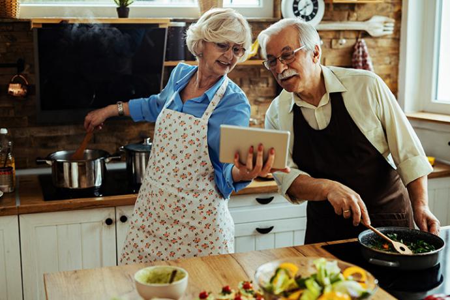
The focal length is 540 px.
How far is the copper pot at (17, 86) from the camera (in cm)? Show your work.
Edges: (18, 74), (18, 96)
Physical size ≈ 12.4 cm
Size in the image = 96 − 74 = 22 px
Depth = focal length × physical size / size in the image = 540 × 12.4 / 22 = 304.4 cm
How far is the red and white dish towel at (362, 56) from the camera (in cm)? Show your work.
Edges: (362, 38), (362, 69)
Physical size ≈ 20.4 cm
Size in the image = 69 − 38 = 31 px
Depth = focal length × physical size / size in the image = 540 × 20.4 / 31 = 355.4 cm
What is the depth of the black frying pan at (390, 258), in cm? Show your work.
Edges: (357, 237), (443, 249)
Physical size ≈ 23.8 cm
Size in the image = √((443 − 357)² + (249 − 237)²) = 87 px
Depth = focal length × physical size / size in the image = 540 × 23.8 / 87 = 147.7 cm
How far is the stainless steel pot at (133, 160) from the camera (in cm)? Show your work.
Edges: (125, 145), (138, 190)
Physical size ≈ 24.8 cm
Size in the image = √((138 − 125)² + (190 − 145)²) = 47 px
Depth = focal length × physical size / size in the image = 540 × 24.8 / 47 = 284.9 cm
